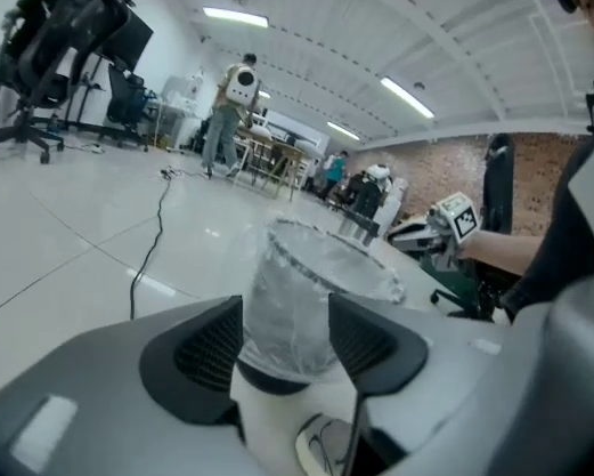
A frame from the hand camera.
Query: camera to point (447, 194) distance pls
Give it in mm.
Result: 2468 mm.
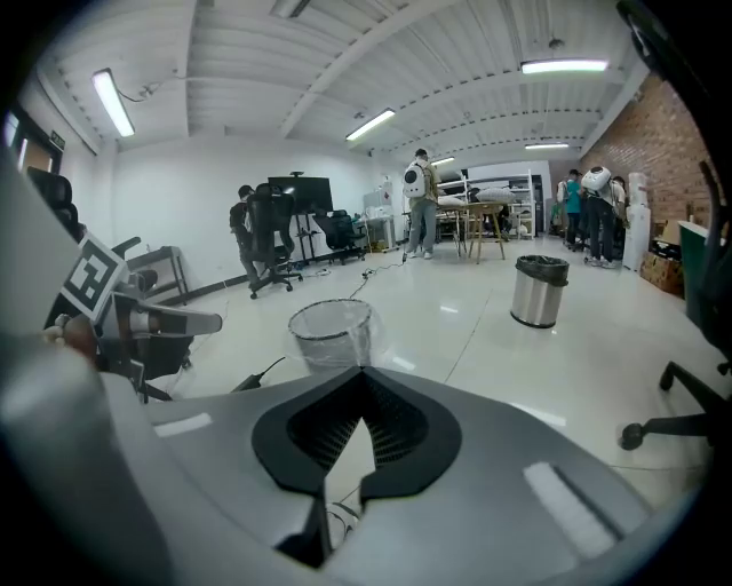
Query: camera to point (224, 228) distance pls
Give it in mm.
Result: 2481 mm.
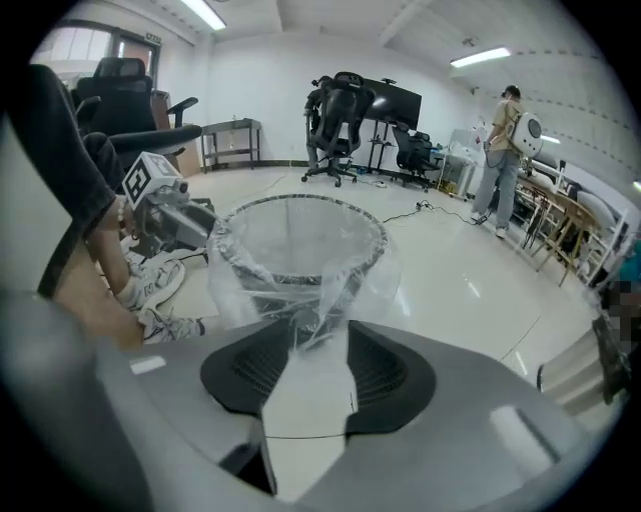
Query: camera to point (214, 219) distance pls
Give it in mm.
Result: 259 mm.
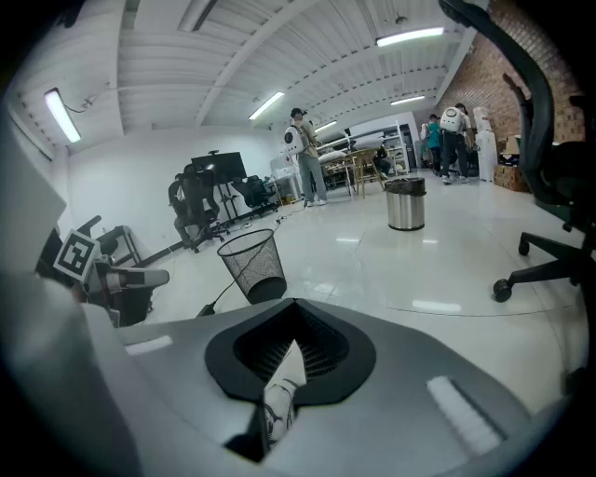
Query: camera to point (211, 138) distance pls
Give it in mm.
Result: 3066 mm.
